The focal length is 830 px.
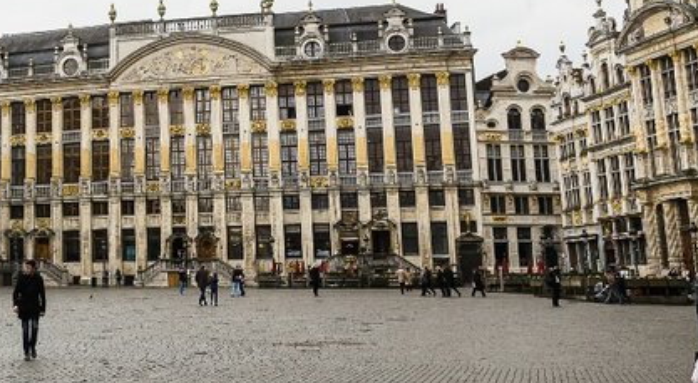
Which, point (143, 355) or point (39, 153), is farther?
point (39, 153)

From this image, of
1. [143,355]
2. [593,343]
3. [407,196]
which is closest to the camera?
[143,355]

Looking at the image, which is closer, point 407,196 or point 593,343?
point 593,343

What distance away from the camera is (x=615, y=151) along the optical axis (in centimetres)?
6021

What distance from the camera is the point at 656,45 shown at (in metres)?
53.8

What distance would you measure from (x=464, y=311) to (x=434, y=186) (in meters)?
35.3

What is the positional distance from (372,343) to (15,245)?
182 feet

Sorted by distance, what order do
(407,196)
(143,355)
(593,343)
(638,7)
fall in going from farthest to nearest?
1. (407,196)
2. (638,7)
3. (593,343)
4. (143,355)

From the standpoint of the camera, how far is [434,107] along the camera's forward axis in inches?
2638

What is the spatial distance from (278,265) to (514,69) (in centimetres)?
2756

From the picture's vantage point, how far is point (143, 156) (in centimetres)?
6662

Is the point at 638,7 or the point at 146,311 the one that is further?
the point at 638,7

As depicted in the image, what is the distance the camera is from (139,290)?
55978 millimetres

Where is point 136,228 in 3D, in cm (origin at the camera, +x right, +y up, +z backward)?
(-1727, -304, -6569)

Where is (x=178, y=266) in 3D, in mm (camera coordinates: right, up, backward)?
(-13224, -5866, -63088)

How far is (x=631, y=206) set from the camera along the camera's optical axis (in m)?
58.6

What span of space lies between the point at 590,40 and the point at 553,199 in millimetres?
16064

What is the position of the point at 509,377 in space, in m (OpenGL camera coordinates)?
(2.49, -2.94, -13.81)

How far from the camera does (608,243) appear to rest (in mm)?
63031

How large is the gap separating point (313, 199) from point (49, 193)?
2227cm

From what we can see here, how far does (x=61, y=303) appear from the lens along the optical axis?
124 ft

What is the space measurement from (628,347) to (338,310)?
14.1m

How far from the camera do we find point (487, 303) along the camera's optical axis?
37.4 meters
